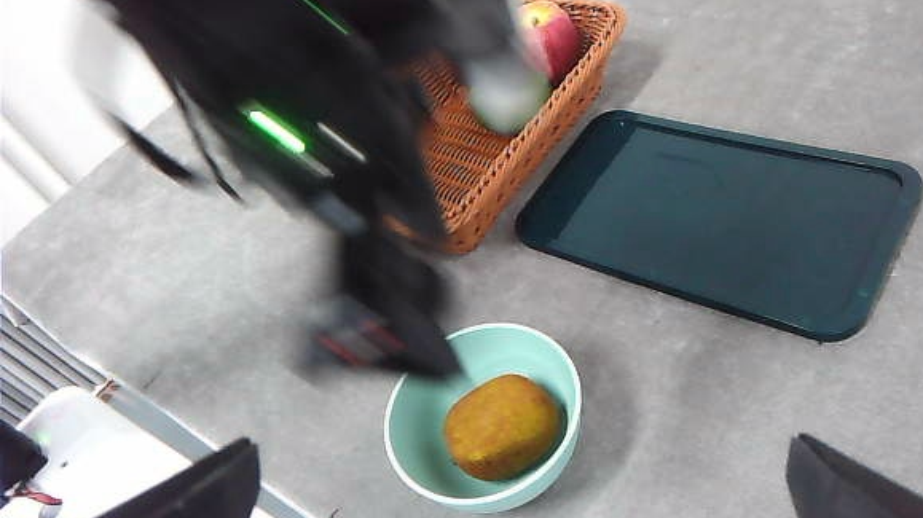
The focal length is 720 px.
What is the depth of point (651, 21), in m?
0.717
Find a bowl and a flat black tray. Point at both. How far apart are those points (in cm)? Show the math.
Bowl: pixel (418, 447), depth ≈ 44.2 cm
Flat black tray: pixel (726, 215), depth ≈ 53.3 cm
Difference across the image ≈ 26.3 cm
Depth difference = 53.3 - 44.2 = 9.1 cm
Straight-line distance = √(difference across the image² + depth difference²) = √(26.3² + 9.1²) = 27.8 cm
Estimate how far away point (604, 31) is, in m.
0.613
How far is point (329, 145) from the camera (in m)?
0.261
